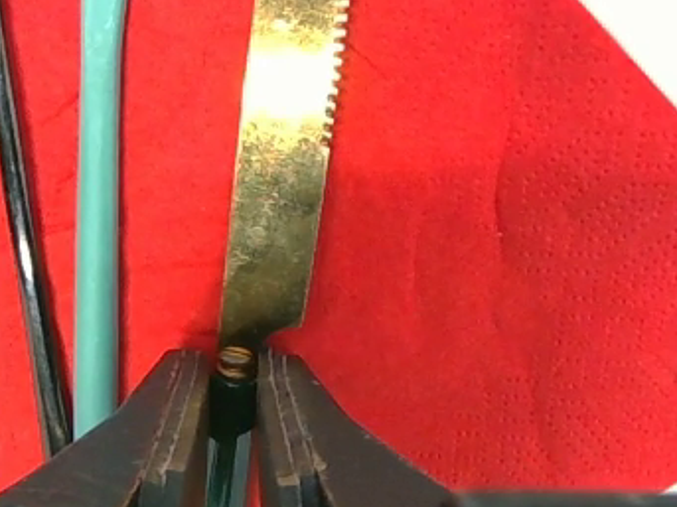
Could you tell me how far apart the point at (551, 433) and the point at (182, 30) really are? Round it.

My estimate is 4 inches.

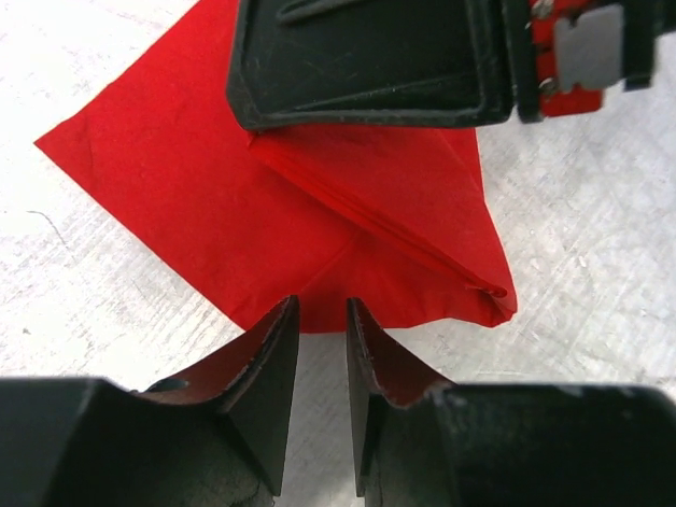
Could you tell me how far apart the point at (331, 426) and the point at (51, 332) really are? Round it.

My estimate is 4 inches.

